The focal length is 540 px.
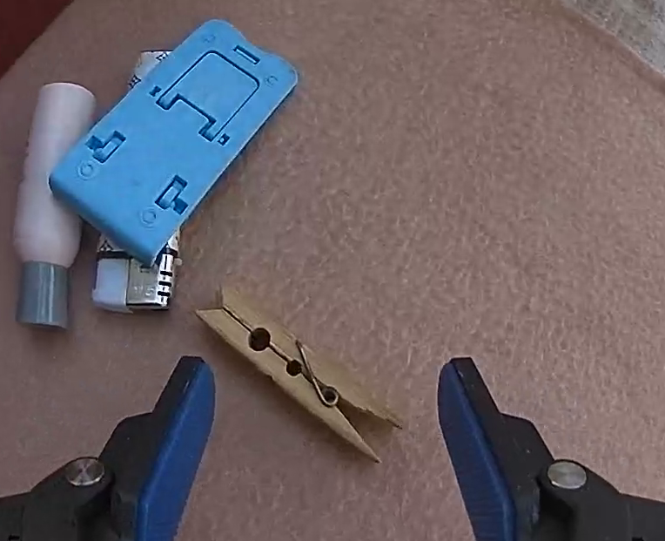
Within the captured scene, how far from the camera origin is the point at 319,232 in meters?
0.152

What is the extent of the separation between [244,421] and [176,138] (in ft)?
0.259

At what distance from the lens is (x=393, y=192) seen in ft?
0.515

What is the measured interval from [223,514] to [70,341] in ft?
0.209

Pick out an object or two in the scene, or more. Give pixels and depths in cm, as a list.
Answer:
- wooden clothespin (300, 376): 13.8 cm
- table (540, 193): 16.0 cm

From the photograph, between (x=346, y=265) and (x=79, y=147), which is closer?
(x=79, y=147)

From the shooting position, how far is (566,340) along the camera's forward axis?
14.9 centimetres

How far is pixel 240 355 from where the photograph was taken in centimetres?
14.2

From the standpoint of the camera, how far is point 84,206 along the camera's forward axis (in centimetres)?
12.7

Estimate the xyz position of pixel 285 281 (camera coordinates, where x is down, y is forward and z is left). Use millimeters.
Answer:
(3, 148, 13)

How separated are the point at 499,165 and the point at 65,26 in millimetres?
161

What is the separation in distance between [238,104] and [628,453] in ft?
0.523

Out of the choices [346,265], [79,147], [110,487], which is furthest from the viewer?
[346,265]

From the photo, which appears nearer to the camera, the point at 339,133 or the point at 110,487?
the point at 110,487

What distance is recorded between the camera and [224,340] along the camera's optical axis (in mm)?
140

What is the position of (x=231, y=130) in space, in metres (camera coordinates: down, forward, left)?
(-0.040, 0.147, 0.029)

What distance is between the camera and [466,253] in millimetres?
154

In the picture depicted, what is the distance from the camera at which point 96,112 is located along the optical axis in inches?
6.18
